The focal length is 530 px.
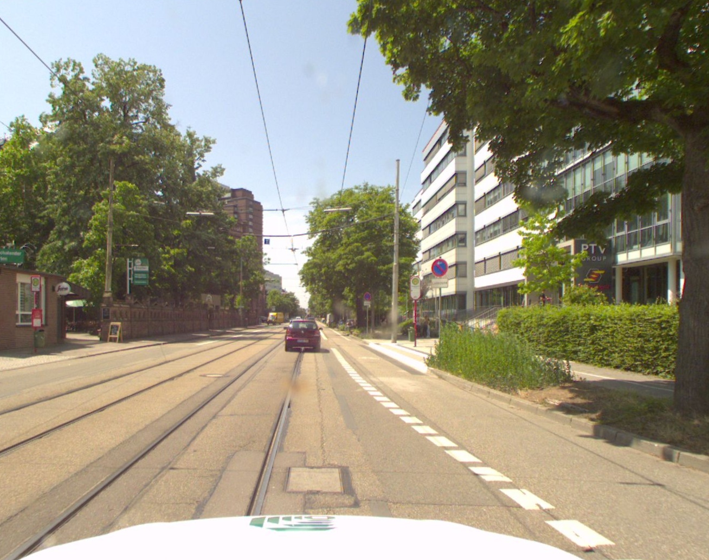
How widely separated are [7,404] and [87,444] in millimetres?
3805

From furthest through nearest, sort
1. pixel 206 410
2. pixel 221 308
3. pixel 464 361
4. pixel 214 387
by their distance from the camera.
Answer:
pixel 221 308 → pixel 464 361 → pixel 214 387 → pixel 206 410

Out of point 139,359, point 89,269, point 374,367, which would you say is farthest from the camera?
point 89,269

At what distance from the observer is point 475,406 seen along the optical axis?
9673 millimetres

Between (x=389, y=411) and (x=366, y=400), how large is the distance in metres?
1.17

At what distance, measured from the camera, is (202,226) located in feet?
185

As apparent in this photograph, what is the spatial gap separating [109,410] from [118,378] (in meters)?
4.89

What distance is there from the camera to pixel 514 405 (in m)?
10.0

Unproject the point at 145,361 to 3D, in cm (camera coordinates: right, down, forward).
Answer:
(-712, 274, 1687)

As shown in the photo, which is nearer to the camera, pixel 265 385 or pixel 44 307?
pixel 265 385

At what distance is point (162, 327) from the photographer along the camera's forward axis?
1524 inches

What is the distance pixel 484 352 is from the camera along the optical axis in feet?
43.7

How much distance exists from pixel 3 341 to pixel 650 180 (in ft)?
72.4

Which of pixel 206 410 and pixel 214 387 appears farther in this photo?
pixel 214 387

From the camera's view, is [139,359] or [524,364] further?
[139,359]

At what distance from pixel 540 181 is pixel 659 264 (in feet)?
63.6

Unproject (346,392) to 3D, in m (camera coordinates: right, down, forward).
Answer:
(-0.21, 2.24, 10.47)

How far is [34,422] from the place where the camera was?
6.92 meters

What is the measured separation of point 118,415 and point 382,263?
3330 centimetres

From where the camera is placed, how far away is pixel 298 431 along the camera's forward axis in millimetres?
6882

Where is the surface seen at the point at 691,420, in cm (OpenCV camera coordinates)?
(421, 179, 720)

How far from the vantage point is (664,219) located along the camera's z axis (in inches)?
1059

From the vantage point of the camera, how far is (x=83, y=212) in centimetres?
3932
